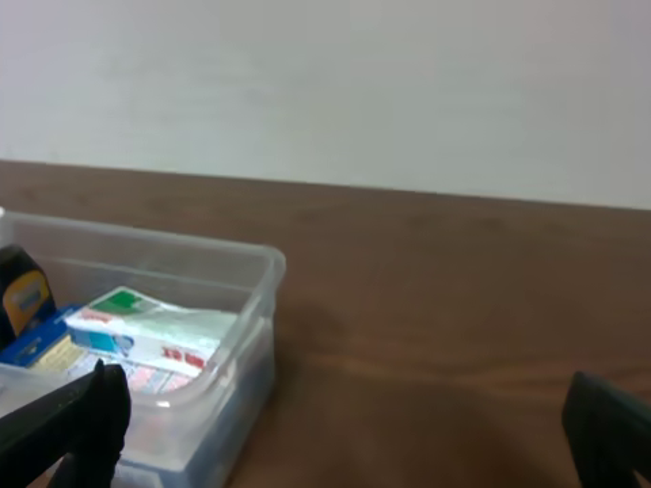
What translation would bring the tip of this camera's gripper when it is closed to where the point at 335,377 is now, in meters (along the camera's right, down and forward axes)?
(0.004, 0.063, 0.227)

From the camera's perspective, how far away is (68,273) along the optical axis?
332 mm

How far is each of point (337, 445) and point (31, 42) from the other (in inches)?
26.08

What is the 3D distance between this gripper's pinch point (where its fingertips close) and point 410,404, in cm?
22.5

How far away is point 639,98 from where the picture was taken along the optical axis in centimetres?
49.4

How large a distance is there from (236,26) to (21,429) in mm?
565

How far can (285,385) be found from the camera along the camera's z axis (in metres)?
0.317

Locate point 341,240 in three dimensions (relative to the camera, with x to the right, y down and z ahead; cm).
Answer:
(1.8, -0.4, 49.2)

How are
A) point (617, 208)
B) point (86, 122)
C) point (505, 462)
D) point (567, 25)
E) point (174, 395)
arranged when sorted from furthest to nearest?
1. point (86, 122)
2. point (617, 208)
3. point (567, 25)
4. point (505, 462)
5. point (174, 395)

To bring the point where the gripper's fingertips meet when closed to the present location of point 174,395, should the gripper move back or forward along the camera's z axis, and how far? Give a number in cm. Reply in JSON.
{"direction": "forward", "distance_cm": 8.9}

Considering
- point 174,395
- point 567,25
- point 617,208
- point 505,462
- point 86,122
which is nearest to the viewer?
point 174,395

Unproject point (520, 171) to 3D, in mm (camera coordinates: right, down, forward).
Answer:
(256, -95, 565)

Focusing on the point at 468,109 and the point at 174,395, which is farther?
the point at 468,109

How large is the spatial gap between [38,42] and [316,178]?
0.418 m

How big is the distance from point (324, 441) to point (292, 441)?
0.067 ft

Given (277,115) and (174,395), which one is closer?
(174,395)

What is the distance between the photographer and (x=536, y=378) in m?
0.316

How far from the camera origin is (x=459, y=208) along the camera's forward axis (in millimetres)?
562

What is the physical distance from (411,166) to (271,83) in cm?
21.3

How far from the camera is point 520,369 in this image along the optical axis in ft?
1.064

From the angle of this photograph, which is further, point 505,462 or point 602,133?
point 602,133

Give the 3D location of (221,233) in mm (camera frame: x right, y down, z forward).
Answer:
(-118, -12, 509)

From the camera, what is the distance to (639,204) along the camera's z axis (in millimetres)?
554

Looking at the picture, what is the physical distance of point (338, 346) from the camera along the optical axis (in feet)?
1.148

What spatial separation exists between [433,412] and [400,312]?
10.6 centimetres

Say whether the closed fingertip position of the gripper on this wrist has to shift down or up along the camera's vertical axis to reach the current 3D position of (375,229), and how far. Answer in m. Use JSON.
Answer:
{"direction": "up", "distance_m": 0.051}

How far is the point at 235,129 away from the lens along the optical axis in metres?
0.616
